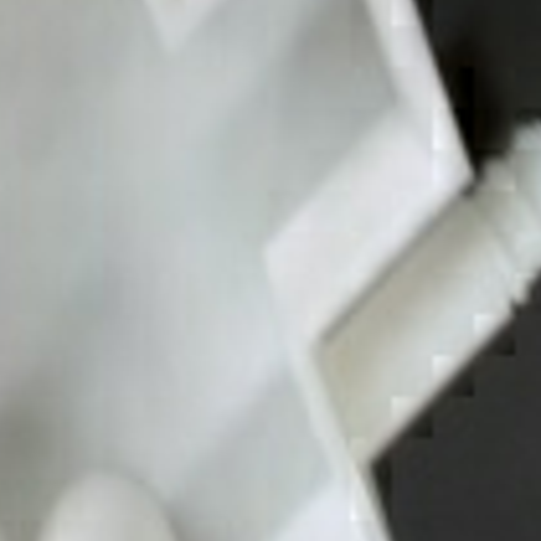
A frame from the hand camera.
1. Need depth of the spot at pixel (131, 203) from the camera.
~16 cm
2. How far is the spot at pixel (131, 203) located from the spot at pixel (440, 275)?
~6 cm
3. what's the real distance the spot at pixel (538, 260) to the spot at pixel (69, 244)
~9 cm
